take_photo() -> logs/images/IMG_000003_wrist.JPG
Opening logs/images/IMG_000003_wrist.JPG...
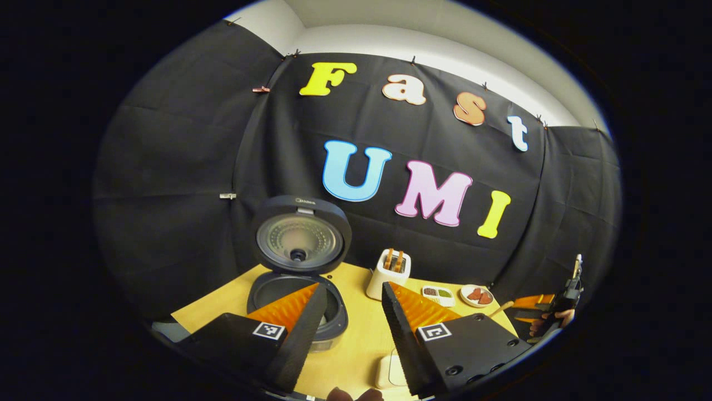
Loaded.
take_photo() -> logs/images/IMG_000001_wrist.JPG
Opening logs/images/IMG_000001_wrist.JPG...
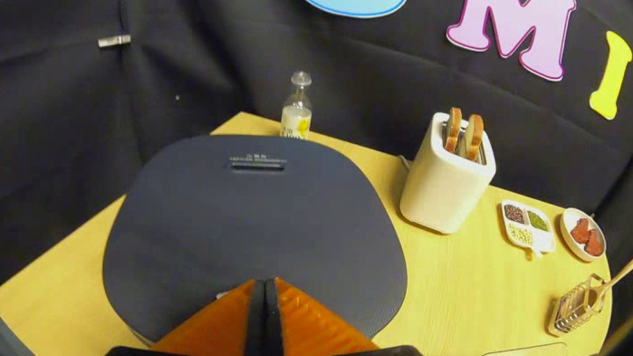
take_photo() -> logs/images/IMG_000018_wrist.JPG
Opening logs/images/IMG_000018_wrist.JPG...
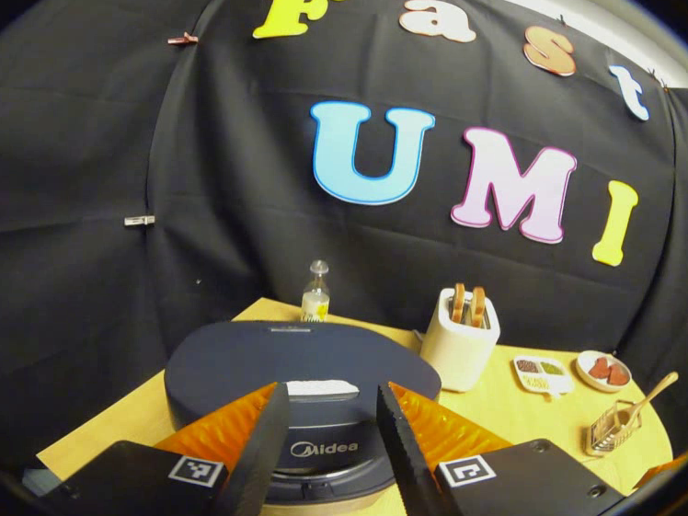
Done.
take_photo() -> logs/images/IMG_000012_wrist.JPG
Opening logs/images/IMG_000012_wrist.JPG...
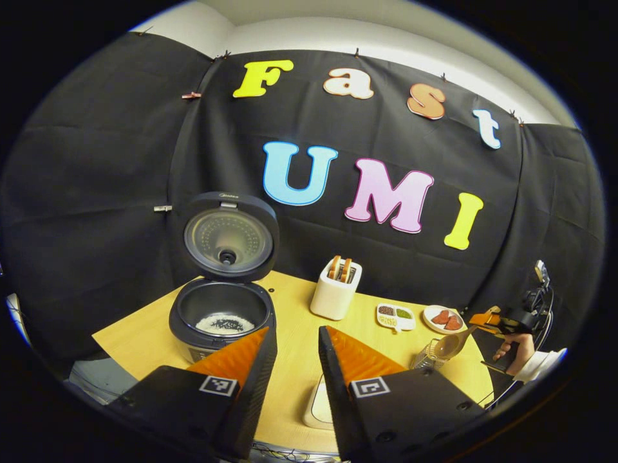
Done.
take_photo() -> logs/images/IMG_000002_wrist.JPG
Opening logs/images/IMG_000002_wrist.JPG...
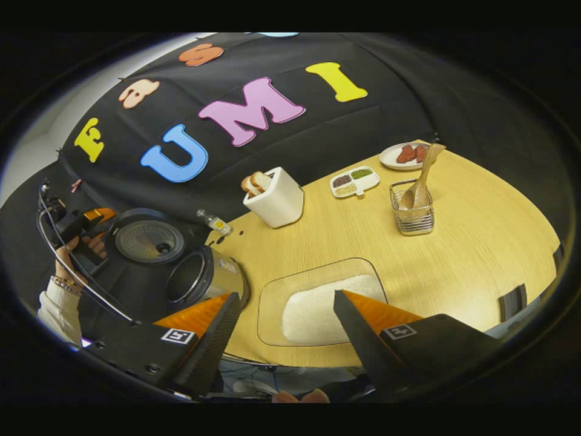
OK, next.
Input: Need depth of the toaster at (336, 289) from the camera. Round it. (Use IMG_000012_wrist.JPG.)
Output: About 0.61 m.
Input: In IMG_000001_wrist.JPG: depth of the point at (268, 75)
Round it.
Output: Roughly 0.71 m from the viewpoint.
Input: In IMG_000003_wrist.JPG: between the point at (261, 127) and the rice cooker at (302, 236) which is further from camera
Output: The point at (261, 127) is deeper.
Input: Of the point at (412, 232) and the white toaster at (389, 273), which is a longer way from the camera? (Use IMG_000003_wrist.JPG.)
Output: Looks like the point at (412, 232).
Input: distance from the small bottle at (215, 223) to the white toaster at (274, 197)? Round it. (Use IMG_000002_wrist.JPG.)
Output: Straight line: 0.41 m.
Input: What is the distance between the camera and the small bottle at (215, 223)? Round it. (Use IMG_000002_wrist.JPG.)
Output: Somewhere near 0.81 m.
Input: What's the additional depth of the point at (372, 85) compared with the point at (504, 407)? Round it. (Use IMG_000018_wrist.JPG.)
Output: 0.23 m behind.
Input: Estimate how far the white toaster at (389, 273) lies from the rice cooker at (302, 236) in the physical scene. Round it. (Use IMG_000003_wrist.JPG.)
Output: That's roughly 0.35 m.
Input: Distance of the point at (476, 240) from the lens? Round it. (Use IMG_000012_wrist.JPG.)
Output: Around 0.78 m.
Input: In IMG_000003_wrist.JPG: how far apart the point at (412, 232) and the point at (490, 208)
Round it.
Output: Roughly 0.47 m.
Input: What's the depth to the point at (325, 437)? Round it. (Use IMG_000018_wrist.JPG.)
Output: It's about 0.13 m away.
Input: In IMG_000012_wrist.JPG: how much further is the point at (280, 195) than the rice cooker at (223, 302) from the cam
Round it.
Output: Depth difference is 0.44 m.
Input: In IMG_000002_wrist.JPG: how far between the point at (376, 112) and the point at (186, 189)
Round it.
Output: About 1.02 m apart.
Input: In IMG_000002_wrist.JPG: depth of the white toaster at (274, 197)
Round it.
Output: Estimated at 0.54 m.
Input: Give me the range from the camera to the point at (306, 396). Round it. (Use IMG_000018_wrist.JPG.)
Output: Roughly 0.15 m from the viewpoint.
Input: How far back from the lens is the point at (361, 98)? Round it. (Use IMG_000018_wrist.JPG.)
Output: Somewhere near 0.71 m.
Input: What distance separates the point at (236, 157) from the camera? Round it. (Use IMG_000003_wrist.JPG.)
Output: That's 0.81 m.
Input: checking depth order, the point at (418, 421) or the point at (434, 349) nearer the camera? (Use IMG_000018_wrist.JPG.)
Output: The point at (418, 421) is nearer the lens.
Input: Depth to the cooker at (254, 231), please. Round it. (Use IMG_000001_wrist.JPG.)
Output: Its depth is about 0.20 m.
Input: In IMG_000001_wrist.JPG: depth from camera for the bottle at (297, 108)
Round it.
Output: Around 0.60 m.
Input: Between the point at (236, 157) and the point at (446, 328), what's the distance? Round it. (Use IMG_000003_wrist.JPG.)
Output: 1.11 m
